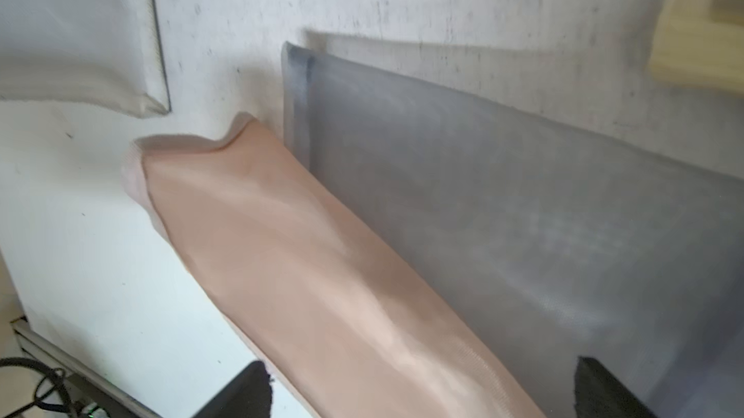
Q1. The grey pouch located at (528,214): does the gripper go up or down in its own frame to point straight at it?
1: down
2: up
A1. 2

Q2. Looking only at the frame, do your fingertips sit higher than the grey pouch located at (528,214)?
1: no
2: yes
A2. 1

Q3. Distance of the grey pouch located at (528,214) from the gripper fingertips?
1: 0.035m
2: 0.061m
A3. 2

